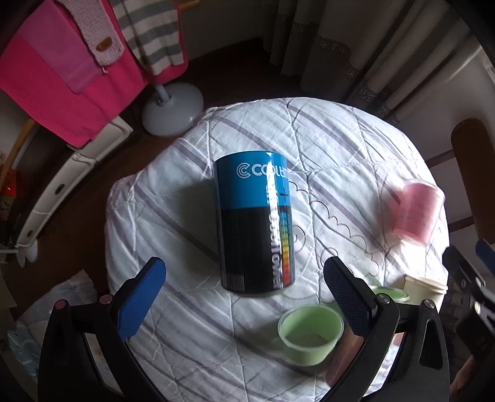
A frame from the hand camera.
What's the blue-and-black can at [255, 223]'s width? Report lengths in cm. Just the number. 5.7
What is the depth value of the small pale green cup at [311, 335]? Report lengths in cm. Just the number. 15.8
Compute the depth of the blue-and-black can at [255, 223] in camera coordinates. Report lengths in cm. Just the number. 13.2
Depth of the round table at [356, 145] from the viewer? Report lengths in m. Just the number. 0.198
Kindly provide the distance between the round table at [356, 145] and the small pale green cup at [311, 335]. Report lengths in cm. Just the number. 22.7
